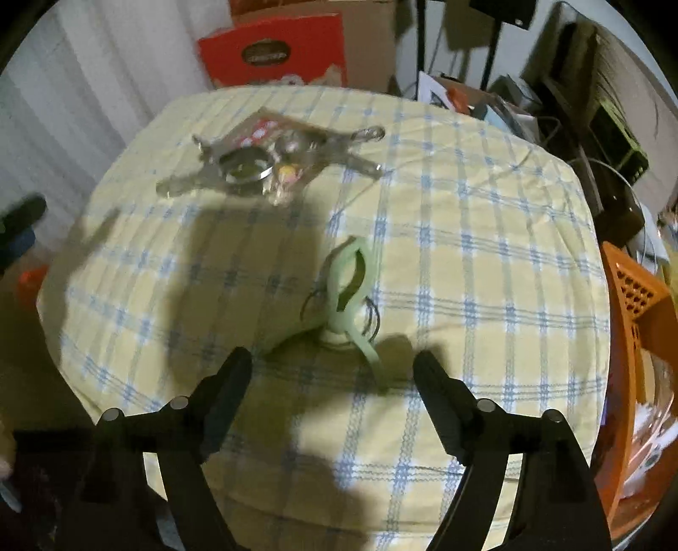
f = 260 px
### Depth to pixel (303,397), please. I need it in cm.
about 12.3 cm

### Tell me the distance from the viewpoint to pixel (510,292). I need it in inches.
about 5.4 in

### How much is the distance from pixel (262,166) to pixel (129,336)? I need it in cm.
about 16.4 cm

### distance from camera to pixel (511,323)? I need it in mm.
about 129 mm

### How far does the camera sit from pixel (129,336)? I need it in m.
about 0.141 m

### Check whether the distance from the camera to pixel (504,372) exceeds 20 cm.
no

